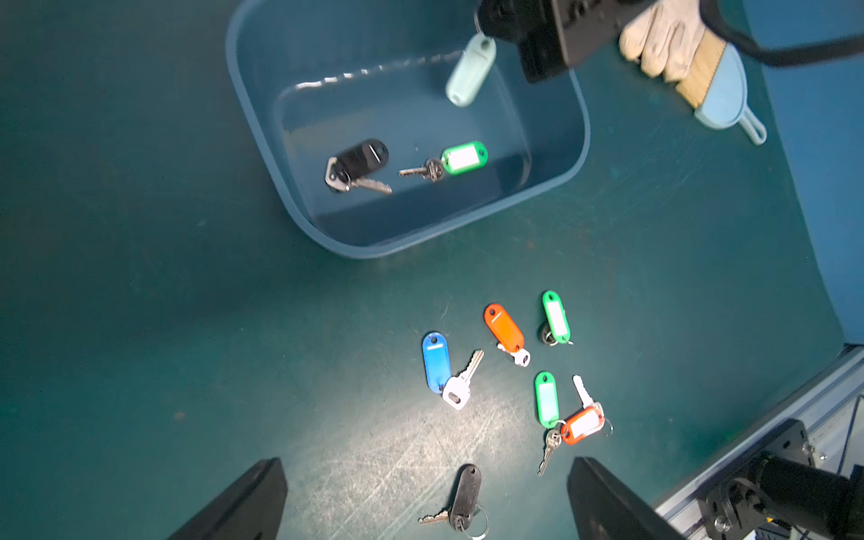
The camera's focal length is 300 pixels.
After a quarter turn clockwise of the image, which of the green-tagged key at (544,383) or the black-tagged key at (463,507) lies closer to the left edge?
the black-tagged key
Would a sideways shift to the camera's left take the gripper toward or away from the green-tagged key at (544,383)?
away from
